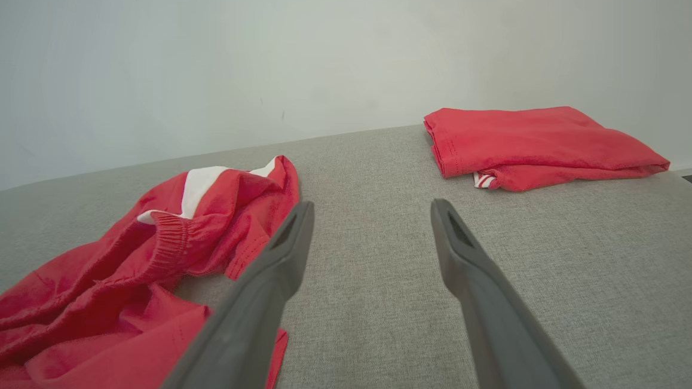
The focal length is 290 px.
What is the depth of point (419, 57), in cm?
56.0
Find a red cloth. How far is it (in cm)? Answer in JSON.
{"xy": [538, 147], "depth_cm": 29.6}
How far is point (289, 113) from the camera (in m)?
0.600
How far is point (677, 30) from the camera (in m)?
0.555
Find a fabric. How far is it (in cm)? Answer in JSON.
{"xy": [628, 257], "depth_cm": 21.1}
